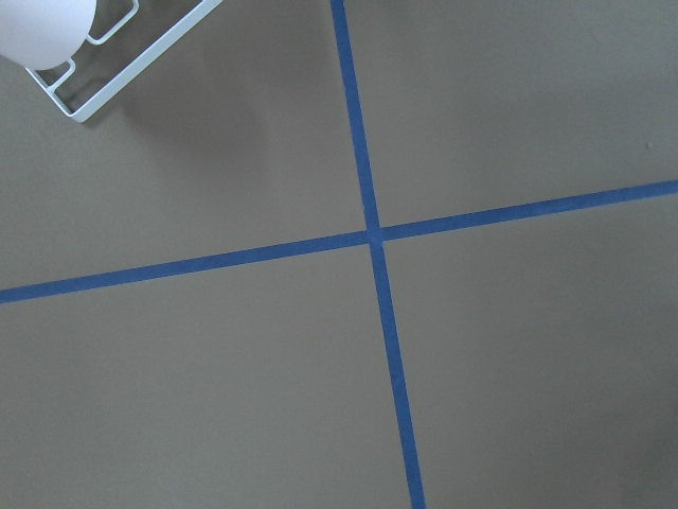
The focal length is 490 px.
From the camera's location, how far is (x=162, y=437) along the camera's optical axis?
0.36 metres

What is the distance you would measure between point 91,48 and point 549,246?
0.37 metres

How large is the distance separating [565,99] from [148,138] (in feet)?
1.01

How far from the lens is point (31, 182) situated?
1.213 feet

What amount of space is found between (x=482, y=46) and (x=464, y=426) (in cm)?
27.7

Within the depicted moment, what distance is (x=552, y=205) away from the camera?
0.36 m

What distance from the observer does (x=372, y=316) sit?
357mm

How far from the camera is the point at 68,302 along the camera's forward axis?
36.4cm

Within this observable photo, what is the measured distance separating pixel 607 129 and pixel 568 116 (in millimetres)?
30

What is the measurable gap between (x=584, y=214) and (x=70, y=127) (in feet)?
1.26

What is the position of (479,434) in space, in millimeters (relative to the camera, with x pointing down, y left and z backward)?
(126, -99, -350)

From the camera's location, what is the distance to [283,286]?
360 millimetres

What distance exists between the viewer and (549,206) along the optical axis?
0.36 m

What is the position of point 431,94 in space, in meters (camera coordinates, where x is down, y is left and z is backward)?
(-0.120, -0.068, -0.363)

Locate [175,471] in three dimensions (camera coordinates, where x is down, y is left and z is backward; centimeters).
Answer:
(15.5, 11.9, -35.6)

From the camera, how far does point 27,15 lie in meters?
0.26

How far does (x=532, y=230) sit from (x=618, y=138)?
3.62 inches

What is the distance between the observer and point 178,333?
0.36 meters
